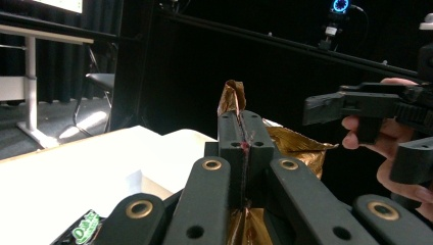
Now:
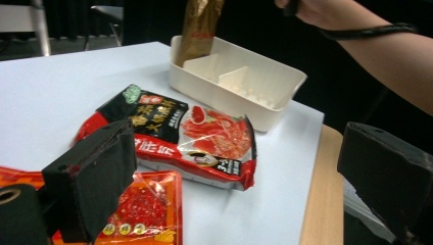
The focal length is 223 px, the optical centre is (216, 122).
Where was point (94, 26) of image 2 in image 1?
[88, 89]
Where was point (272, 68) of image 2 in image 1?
hidden
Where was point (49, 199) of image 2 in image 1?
on the gripper
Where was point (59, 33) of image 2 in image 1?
[52, 96]
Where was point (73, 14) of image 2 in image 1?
[68, 80]
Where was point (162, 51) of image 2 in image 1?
[143, 138]
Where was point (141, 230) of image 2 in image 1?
out of view
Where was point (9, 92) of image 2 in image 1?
out of view
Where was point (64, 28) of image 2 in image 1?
[58, 91]
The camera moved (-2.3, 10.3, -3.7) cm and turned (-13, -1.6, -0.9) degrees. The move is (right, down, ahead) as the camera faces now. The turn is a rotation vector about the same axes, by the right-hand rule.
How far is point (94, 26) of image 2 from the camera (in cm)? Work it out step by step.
In image 1: (88, 89)
Lens distortion: small
Without the rotation = (88, 89) rotated by (13, 1.6, 0.9) degrees = (89, 33)
Disparity in y = 33 - 26 = 7 px, too small to triangulate
Depth: about 222.2 cm
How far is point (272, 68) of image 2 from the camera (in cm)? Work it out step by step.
In image 1: hidden, so can't triangulate
Depth: about 44.9 cm
